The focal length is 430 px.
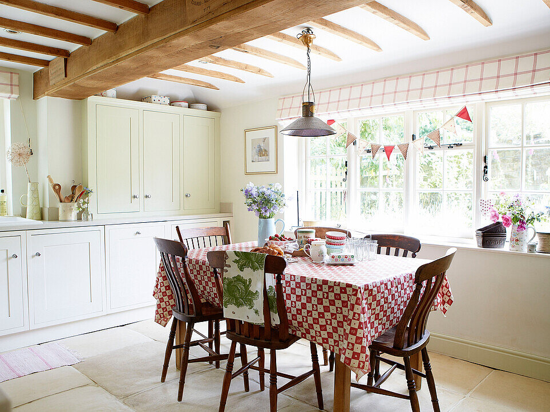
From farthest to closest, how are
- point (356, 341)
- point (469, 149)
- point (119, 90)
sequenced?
1. point (119, 90)
2. point (469, 149)
3. point (356, 341)

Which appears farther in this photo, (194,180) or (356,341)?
(194,180)

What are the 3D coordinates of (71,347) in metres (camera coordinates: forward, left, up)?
(3.40, 1.62, -1.13)

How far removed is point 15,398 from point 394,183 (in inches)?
126

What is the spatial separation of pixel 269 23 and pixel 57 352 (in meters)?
2.85

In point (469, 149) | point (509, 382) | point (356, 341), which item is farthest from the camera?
point (469, 149)

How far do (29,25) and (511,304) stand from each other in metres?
3.73

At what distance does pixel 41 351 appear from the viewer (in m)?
3.29

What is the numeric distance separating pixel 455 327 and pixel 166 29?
286cm

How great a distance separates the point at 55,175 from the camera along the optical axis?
3880mm

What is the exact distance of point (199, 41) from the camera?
8.07 ft

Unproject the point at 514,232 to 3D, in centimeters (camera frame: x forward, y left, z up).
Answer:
(305, -165, -18)

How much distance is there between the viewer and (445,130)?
11.5 feet

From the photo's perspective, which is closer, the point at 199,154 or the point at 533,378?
the point at 533,378

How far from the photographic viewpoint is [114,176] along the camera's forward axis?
162 inches

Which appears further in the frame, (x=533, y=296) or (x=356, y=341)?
(x=533, y=296)

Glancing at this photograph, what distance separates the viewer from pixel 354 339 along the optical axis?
1962mm

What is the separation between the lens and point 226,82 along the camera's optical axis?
4434 millimetres

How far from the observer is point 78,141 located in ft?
13.2

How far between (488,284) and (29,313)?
3.48 meters

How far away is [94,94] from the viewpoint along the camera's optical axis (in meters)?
3.81

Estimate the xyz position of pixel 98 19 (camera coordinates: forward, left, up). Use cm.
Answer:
(274, 113, 120)

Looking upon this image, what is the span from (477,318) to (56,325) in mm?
3302
